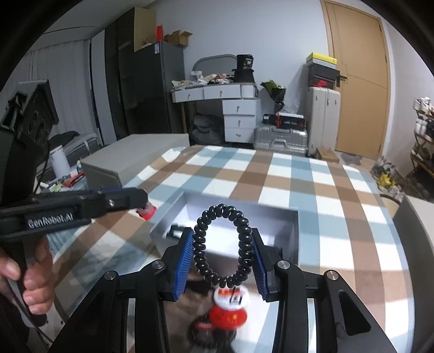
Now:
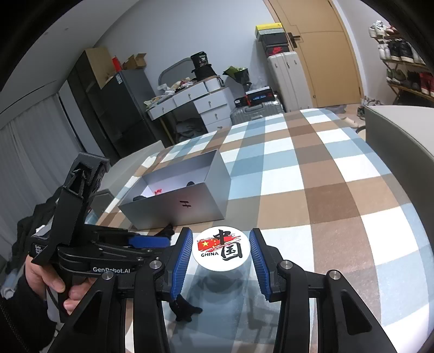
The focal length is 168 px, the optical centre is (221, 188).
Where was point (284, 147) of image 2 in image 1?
[333, 211]
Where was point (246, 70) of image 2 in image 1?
[284, 89]
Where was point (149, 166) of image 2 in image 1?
[170, 161]
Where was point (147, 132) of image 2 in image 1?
[163, 112]
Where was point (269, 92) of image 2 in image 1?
[302, 121]
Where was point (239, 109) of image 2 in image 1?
[266, 126]
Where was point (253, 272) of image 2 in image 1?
[311, 342]
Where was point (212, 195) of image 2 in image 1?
hidden
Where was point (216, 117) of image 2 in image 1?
[238, 124]
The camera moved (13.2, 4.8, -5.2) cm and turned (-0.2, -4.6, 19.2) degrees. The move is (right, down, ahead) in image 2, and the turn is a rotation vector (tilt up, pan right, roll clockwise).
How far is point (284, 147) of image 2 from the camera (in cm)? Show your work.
Same point in image 1: (333, 211)
Lens distortion: too large to triangulate
Depth ≈ 32.3 cm
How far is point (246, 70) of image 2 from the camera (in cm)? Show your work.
Same point in image 1: (284, 89)
Lens distortion: too large to triangulate
Depth ≈ 146.9 cm
